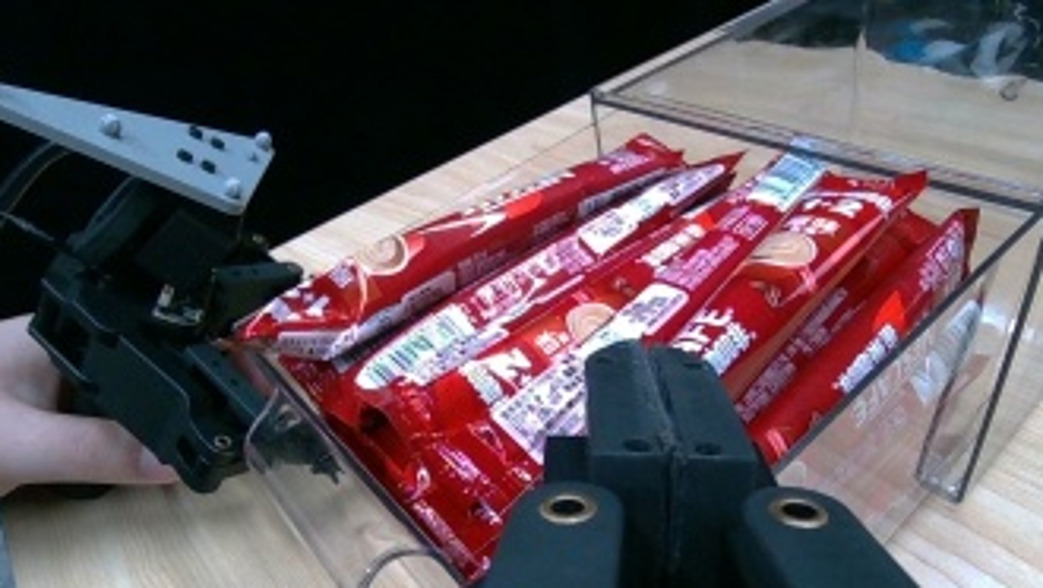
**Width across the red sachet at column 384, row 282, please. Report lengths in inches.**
The red sachet at column 384, row 282: about 0.7 in.

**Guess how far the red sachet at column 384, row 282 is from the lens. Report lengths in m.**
It's about 0.179 m away.

